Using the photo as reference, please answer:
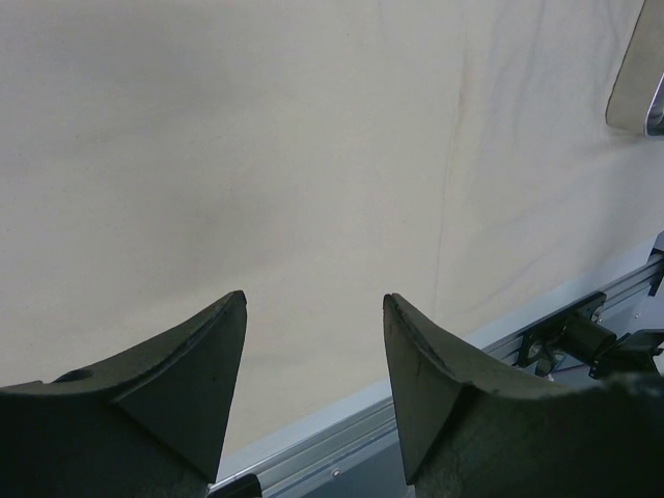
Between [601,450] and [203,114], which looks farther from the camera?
[203,114]

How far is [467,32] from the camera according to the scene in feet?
1.011

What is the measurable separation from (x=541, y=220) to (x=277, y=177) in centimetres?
34.1

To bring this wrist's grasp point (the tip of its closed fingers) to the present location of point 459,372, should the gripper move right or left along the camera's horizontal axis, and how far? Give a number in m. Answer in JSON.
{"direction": "right", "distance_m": 0.029}

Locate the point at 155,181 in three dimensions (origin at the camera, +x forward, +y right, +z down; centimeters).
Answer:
(23.7, -10.2, -4.2)

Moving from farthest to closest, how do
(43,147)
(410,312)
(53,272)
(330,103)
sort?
(330,103) → (53,272) → (43,147) → (410,312)

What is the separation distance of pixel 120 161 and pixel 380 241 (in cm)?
20.7

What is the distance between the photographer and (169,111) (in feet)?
0.741

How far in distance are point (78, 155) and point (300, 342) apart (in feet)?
0.710

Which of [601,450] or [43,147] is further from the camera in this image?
[43,147]

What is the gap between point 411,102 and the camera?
0.308 meters

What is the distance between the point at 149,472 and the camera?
7.2 centimetres

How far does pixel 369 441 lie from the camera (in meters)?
0.479

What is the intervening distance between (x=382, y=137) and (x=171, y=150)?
0.152 metres

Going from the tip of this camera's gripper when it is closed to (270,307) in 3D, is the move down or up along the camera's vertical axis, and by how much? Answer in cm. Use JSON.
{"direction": "down", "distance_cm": 2.5}

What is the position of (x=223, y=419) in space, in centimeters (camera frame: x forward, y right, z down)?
(11.8, -3.1, 4.8)

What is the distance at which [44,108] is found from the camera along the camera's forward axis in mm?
197

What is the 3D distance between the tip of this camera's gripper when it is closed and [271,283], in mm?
164

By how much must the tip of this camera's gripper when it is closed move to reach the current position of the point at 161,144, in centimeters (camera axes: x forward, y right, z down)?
(8.1, -9.1, -7.9)

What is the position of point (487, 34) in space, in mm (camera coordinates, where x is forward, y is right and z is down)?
(319, 124, -173)

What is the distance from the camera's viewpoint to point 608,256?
615 mm

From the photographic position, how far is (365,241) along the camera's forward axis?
34.1 centimetres

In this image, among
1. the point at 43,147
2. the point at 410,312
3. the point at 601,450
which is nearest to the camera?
the point at 601,450

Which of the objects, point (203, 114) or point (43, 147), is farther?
point (203, 114)

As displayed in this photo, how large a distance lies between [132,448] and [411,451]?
0.067 m

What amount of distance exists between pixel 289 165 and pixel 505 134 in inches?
8.72

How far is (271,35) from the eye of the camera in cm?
23.7
